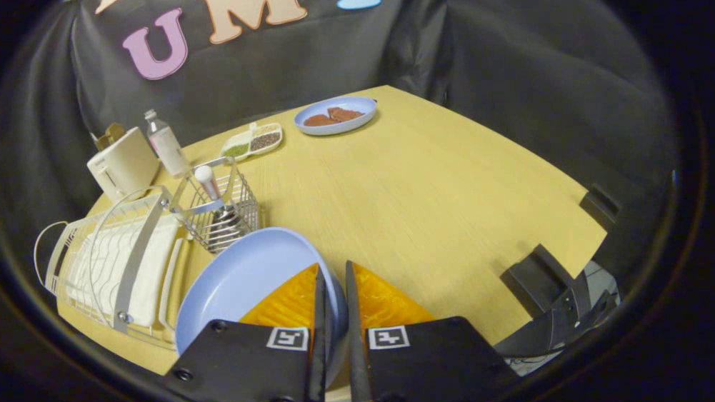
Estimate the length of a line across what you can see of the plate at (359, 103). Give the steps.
Physical span ~ 20.3 cm
Opposite edges: (296, 125), (375, 106)
Span in the image = sqrt((375 - 296)**2 + (125 - 106)**2) = 81 px
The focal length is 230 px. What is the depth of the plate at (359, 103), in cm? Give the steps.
Distance from the camera = focal length * physical span / span in the image = 230 * 20.3 / 81 = 57.6 cm
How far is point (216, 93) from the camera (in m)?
0.760
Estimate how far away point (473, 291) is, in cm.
16.4
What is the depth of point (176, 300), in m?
0.202
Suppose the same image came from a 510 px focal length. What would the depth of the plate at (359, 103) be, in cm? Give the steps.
Distance from the camera = focal length * physical span / span in the image = 510 * 20.3 / 81 = 127.8 cm
